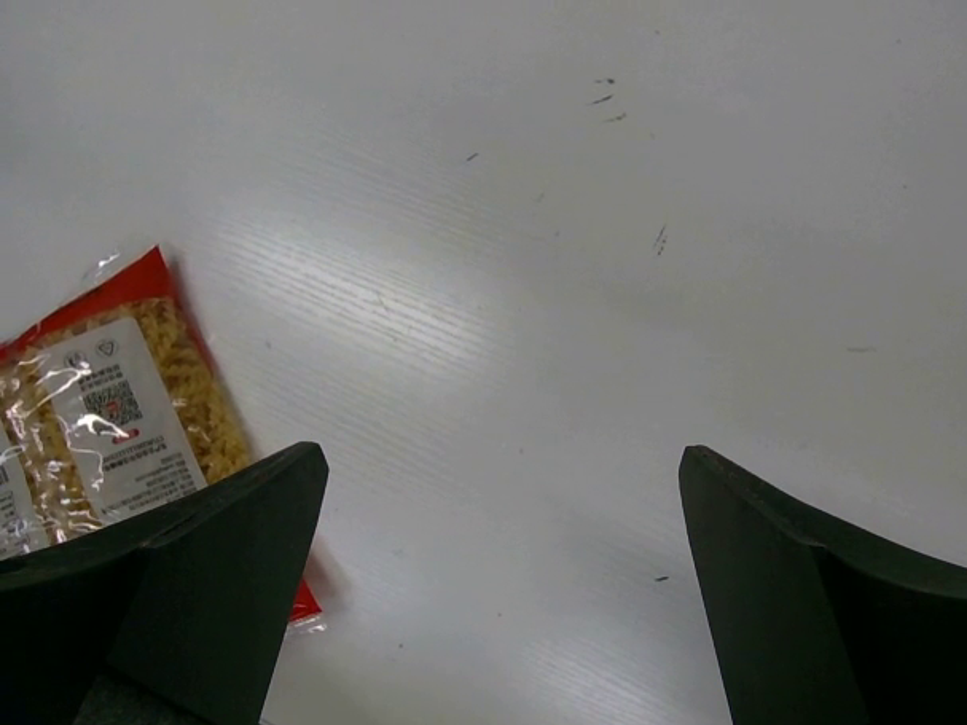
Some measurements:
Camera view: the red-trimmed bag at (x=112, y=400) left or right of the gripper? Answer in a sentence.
With respect to the fingers, the red-trimmed bag at (x=112, y=400) is located on the left.
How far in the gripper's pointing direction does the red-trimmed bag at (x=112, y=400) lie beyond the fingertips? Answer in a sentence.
For the fingertips to be even with the red-trimmed bag at (x=112, y=400), the arm must advance 11.7 cm.
